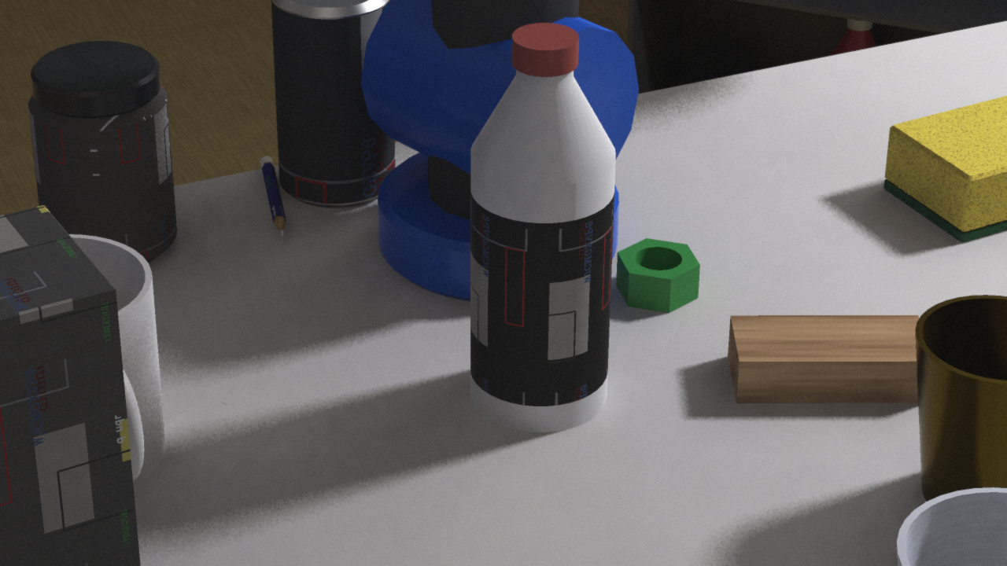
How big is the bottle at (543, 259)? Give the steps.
Physical span ≈ 19.8 cm
Opposite edges: (543, 23), (543, 431)
Apparent span = 431 − 23 = 408 px
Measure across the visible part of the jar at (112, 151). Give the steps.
Physical span ≈ 7.1 cm
Opposite edges: (34, 157), (171, 148)
Apparent span = √((171 − 34)² + (157 − 148)²) = 137 px
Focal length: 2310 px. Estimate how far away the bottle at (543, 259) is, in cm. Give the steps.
Distance from the camera = focal length × physical span / apparent span = 2310 × 19.8 / 408 = 112.1 cm
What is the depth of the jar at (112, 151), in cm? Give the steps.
Distance from the camera = focal length × physical span / apparent span = 2310 × 7.1 / 137 = 119.7 cm
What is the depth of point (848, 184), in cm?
132.4
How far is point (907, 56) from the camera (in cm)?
147.5
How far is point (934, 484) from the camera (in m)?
1.044
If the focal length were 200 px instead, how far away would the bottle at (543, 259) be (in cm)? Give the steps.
Distance from the camera = focal length × physical span / apparent span = 200 × 19.8 / 408 = 9.7 cm
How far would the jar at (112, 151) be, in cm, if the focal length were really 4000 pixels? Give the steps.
Distance from the camera = focal length × physical span / apparent span = 4000 × 7.1 / 137 = 207.3 cm
